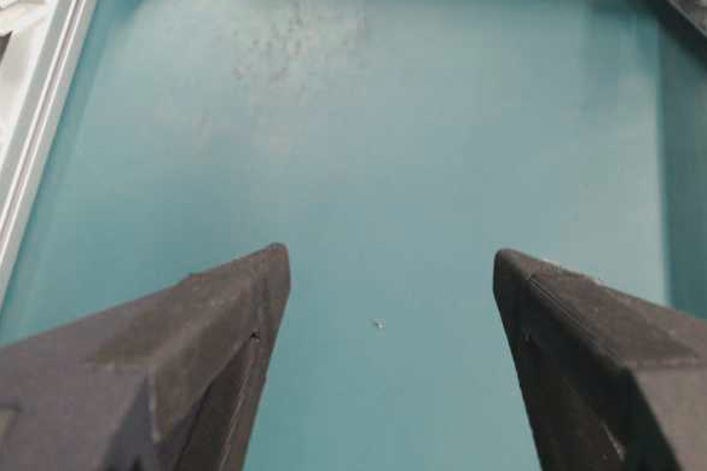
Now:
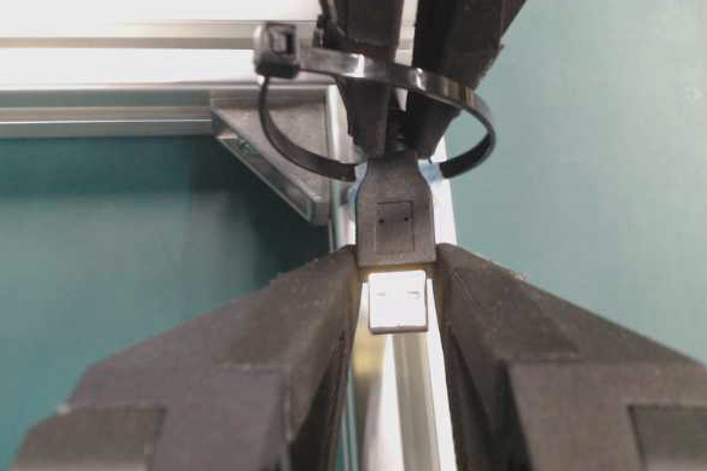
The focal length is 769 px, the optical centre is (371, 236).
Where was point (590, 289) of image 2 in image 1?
out of view
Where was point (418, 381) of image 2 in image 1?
out of view
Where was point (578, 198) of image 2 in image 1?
out of view
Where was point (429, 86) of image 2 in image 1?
out of view
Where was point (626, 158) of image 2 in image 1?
out of view
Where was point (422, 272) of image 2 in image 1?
out of view
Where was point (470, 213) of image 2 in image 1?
out of view
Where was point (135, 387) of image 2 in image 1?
on the gripper
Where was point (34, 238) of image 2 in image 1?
[518, 21]
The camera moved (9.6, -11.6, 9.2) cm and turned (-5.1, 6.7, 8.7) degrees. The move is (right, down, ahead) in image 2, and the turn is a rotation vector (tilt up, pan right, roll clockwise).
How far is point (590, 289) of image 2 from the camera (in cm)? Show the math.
Same point in image 1: out of view, so can't triangulate
Estimated depth ≈ 22.1 cm
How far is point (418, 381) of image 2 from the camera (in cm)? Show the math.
Same point in image 1: out of view, so can't triangulate
Estimated depth ≈ 17.5 cm
